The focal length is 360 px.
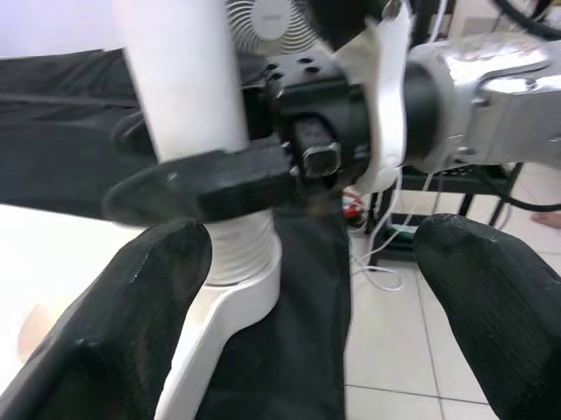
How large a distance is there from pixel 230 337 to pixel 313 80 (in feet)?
0.509

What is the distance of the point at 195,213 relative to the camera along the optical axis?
0.131m

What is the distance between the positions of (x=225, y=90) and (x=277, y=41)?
536 millimetres

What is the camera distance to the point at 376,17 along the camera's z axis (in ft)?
0.378

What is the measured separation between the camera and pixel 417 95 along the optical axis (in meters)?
0.149

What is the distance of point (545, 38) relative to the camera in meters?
0.152

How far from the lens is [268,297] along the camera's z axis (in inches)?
8.69

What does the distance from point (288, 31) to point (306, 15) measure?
550 millimetres

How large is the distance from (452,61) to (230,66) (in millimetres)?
93

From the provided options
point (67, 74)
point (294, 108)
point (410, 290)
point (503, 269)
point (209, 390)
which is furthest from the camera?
point (410, 290)

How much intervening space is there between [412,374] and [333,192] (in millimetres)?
877

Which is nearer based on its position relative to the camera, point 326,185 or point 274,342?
point 326,185

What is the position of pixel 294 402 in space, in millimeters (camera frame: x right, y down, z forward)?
(7, 101, 183)

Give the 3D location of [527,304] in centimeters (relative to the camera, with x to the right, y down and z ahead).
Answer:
(4.3, 1.7, 6.2)

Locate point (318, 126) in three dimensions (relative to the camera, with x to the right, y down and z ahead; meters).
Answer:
(0.014, -0.031, 0.135)

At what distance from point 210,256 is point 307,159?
0.163 feet

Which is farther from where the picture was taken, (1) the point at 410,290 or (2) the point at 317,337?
(1) the point at 410,290

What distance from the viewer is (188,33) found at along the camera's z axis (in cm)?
13.5

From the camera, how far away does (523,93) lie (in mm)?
144

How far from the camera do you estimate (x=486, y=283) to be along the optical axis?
7.2cm

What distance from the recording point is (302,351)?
207mm

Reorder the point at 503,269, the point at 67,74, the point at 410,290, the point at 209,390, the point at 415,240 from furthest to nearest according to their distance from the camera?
1. the point at 410,290
2. the point at 67,74
3. the point at 209,390
4. the point at 415,240
5. the point at 503,269

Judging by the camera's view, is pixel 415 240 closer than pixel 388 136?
Yes
